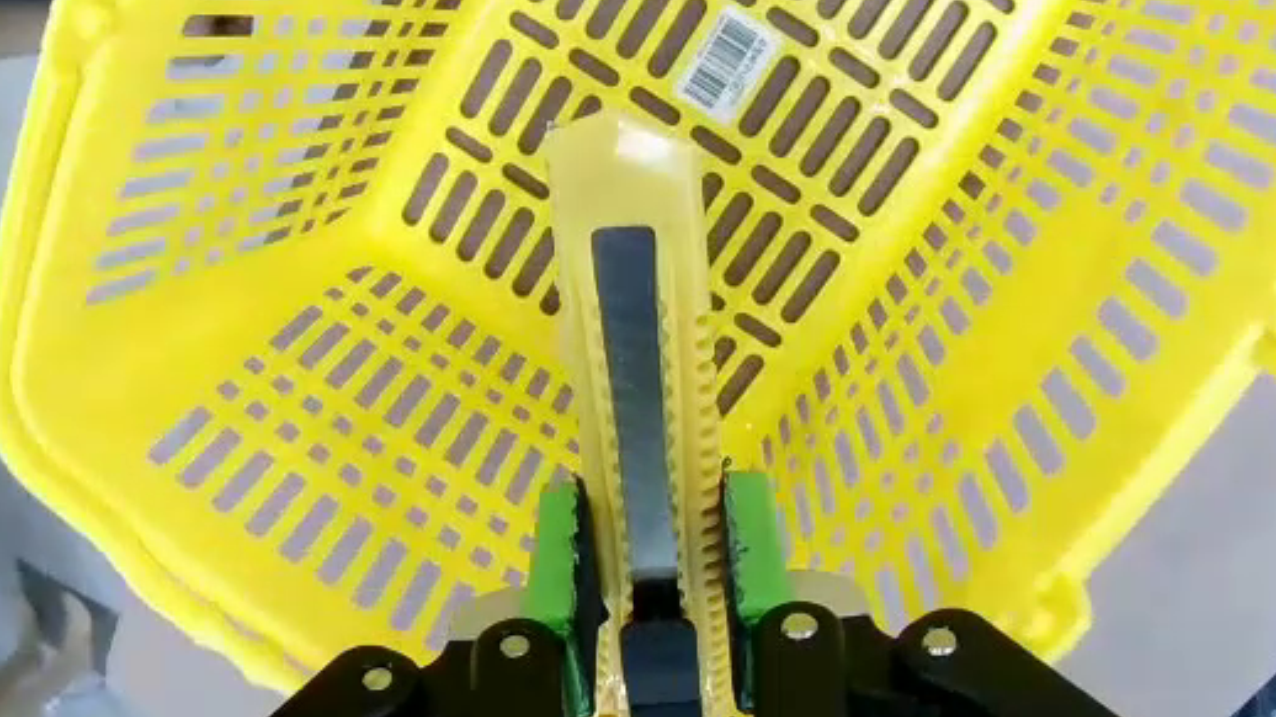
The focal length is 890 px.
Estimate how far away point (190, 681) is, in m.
0.502
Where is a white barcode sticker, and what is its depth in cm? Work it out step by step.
Position in the image: (732, 57)
Opposite edges: (703, 108), (753, 21)
Size in the image = sqrt((753 - 703)**2 + (108 - 21)**2) = 100 px
Real size ~ 3.8 cm
Distance = focal length * real size / size in the image = 890 * 3.8 / 100 = 33.8 cm
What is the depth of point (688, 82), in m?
0.327
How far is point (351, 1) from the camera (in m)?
0.251
